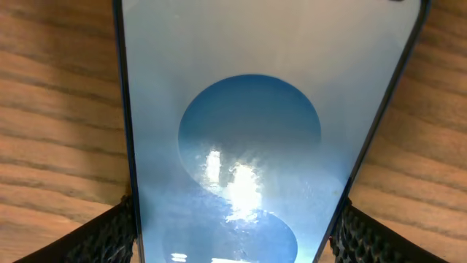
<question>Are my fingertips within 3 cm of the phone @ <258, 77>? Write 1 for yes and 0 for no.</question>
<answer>0</answer>
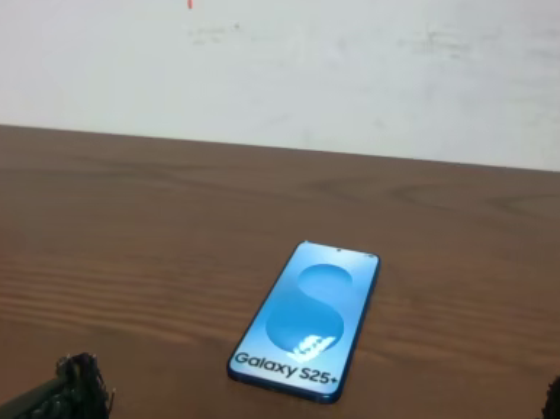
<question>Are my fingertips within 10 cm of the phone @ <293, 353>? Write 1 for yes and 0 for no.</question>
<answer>0</answer>
